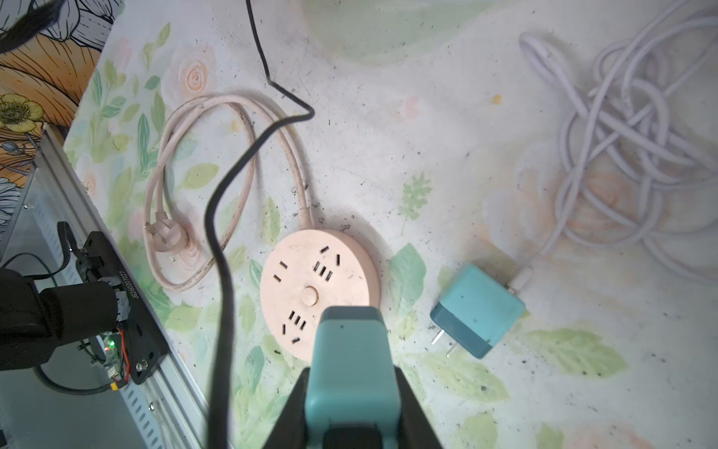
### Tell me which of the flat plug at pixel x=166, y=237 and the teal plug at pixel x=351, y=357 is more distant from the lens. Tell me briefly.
The flat plug, by depth.

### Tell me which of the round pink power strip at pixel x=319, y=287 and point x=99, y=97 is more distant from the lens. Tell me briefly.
Point x=99, y=97, by depth.

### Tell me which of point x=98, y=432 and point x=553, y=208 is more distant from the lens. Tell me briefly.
Point x=98, y=432, by depth.

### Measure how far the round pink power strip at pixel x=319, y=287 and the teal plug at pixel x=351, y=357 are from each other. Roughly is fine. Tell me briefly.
Best guess: 12 cm.

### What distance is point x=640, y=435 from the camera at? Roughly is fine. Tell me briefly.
Roughly 15 cm.

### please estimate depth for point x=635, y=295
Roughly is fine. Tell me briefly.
About 15 cm from the camera.

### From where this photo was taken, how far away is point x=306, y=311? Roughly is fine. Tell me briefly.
I'd estimate 20 cm.

